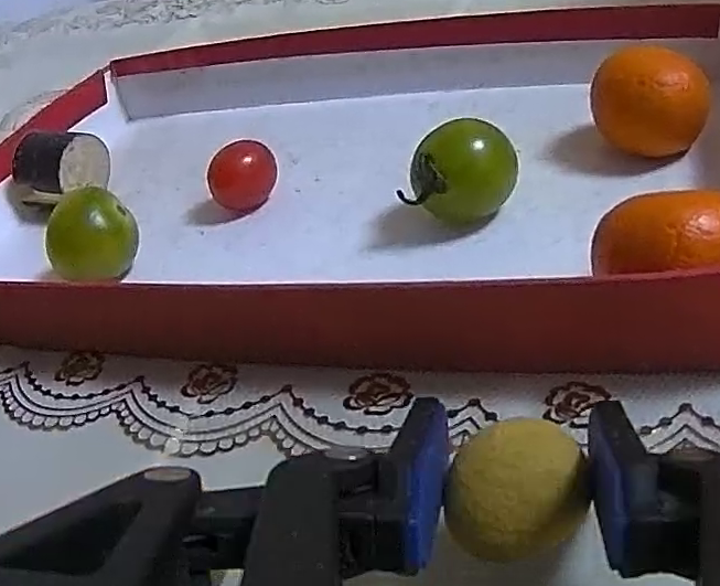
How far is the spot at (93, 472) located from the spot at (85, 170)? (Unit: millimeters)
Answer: about 171 mm
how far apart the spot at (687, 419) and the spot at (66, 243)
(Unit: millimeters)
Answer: about 213 mm
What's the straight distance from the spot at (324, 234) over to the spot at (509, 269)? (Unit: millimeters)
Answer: about 73 mm
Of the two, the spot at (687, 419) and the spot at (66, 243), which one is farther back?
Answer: the spot at (66, 243)
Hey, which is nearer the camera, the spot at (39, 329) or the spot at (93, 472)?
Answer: the spot at (93, 472)
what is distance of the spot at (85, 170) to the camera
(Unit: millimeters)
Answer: about 348 mm
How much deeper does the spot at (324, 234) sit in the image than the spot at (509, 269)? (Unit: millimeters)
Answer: about 42 mm
